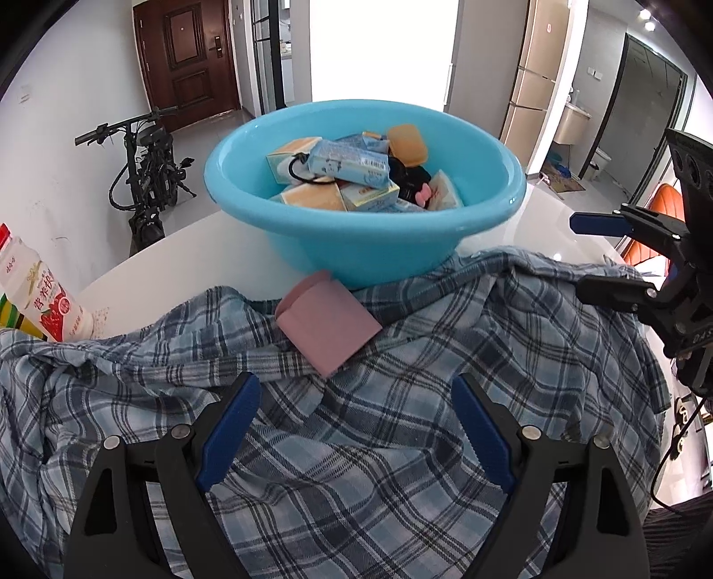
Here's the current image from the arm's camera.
> Determine the physical width of the pink pouch.
64 millimeters
> camera to the plaid shirt distance pls
147 millimeters
> Report the depth value at the pink pouch.
197 millimeters
